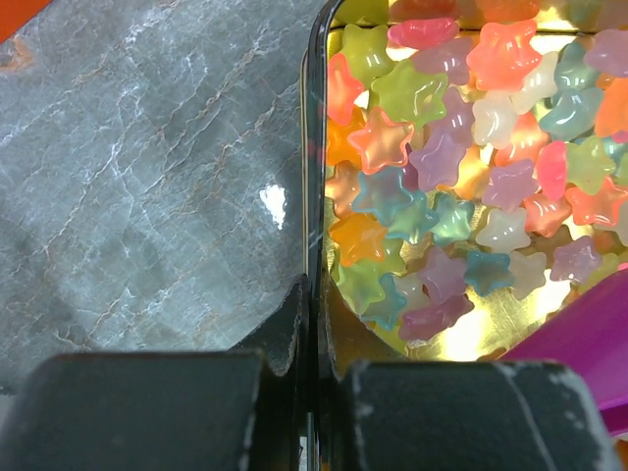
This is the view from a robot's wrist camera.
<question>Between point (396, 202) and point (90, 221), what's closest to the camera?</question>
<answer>Point (396, 202).</answer>
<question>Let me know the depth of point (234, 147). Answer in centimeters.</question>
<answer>About 17.5 centimetres.</answer>
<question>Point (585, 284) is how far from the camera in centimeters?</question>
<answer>About 16.0 centimetres.</answer>
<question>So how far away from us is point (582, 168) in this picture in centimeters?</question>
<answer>About 14.9 centimetres.</answer>
